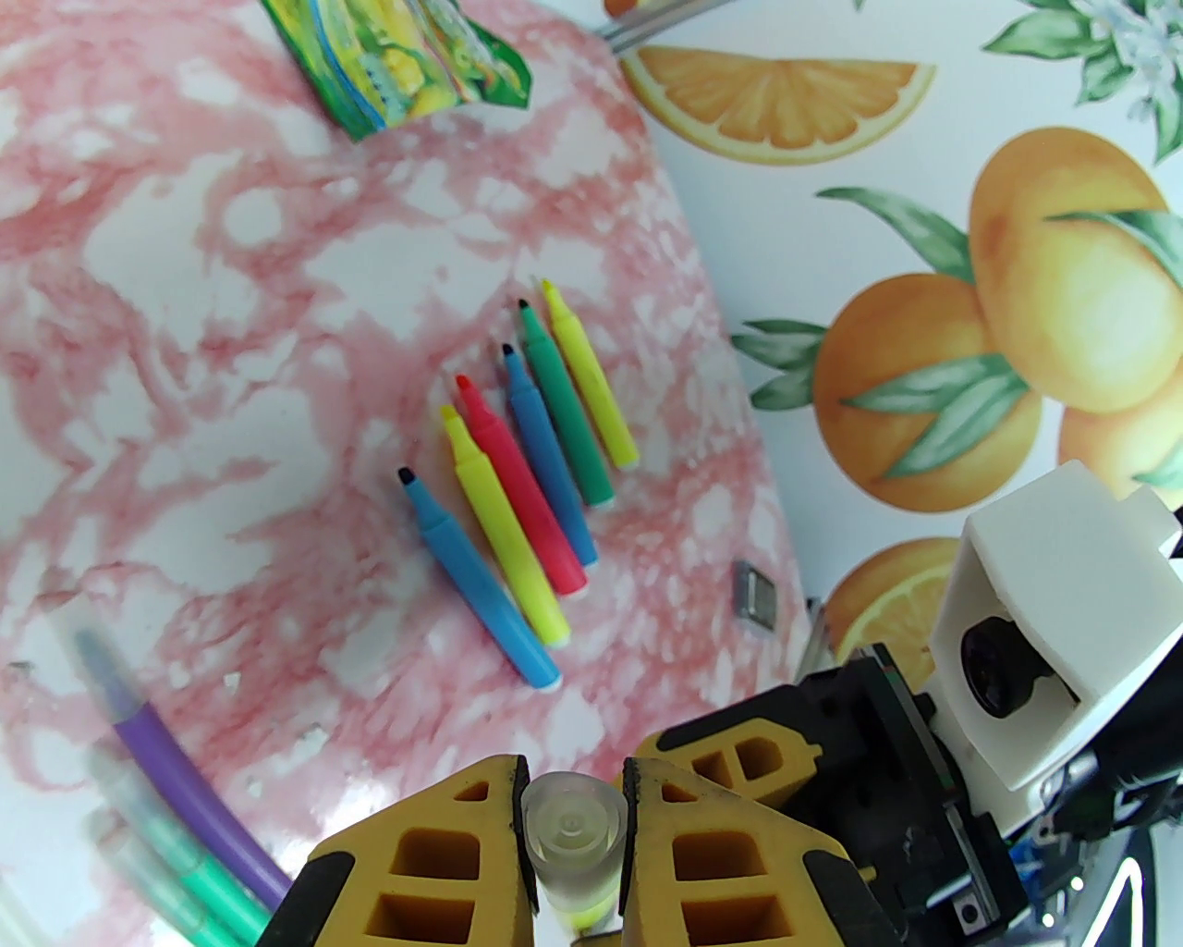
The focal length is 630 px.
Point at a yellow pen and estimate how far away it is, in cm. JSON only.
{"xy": [474, 472], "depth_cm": 26.5}
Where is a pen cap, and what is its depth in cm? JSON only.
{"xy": [577, 817], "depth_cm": 7.2}
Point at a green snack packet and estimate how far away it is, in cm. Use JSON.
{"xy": [384, 64], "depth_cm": 23.6}
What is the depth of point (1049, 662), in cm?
6.4
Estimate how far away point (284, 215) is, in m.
0.215
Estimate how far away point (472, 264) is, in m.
0.306
